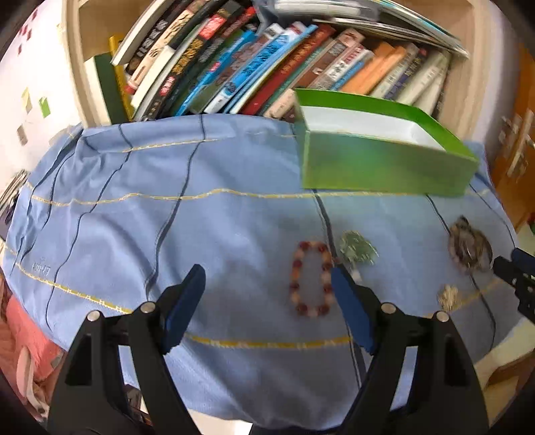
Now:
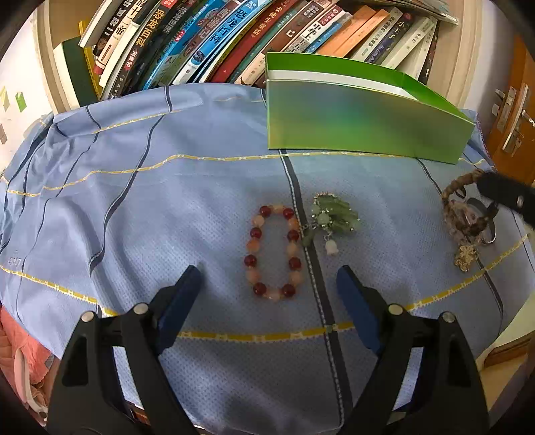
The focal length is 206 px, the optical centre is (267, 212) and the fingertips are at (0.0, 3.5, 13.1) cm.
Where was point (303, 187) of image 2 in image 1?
[333, 225]
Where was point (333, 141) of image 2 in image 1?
[355, 181]
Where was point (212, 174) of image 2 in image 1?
[255, 210]
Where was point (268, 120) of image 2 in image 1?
[303, 164]
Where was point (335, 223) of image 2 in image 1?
[359, 256]
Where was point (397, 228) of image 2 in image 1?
[408, 261]
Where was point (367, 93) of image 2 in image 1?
[386, 144]
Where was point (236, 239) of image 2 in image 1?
[280, 268]
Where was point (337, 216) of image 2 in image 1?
[360, 251]
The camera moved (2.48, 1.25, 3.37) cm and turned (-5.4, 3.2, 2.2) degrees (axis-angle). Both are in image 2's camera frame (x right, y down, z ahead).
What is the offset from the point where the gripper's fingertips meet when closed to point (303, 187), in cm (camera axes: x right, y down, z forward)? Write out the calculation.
In image 1: (333, 225)
Lens distortion: too large to triangulate
Depth ~ 16.7 cm
Right of the camera = (x - centre x) * depth / focal length = (303 - 267) * 16.7 / 206 = 2.9 cm
Down from the camera = (y - centre y) * depth / focal length = (187 - 212) * 16.7 / 206 = -2.0 cm
From the fingertips = (right, down, depth) - fingertips = (2.9, -2.0, 16.7) - (0.0, 3.5, 13.1) = (2.9, -5.5, 3.6) cm
Would the fingertips close on that exact spot? no
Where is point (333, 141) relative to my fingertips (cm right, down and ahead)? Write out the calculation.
In image 1: (355, 181)
Lens distortion: too large to triangulate
Depth ~ 19.0 cm
Right of the camera ~ 6.5 cm
Down from the camera ~ -7.2 cm
From the fingertips = (right, down, depth) - fingertips = (6.5, -7.2, 19.0) - (0.0, 3.5, 13.1) = (6.5, -10.7, 5.9) cm
Would the fingertips close on that exact spot? no
